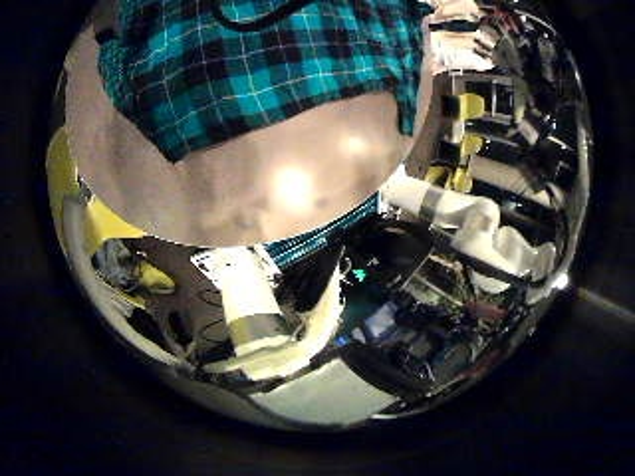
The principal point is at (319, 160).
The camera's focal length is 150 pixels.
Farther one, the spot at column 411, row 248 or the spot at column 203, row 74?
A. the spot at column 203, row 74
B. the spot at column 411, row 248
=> B
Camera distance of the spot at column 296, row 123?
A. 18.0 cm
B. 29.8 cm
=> A
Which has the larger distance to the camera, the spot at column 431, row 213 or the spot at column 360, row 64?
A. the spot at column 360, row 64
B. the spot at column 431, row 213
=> B
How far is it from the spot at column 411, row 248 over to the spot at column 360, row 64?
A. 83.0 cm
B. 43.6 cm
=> B
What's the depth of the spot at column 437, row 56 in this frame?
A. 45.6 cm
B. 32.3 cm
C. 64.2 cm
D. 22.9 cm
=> A
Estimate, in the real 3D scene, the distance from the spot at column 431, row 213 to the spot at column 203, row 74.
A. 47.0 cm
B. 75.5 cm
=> A
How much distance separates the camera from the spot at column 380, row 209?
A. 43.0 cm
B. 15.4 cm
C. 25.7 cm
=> A
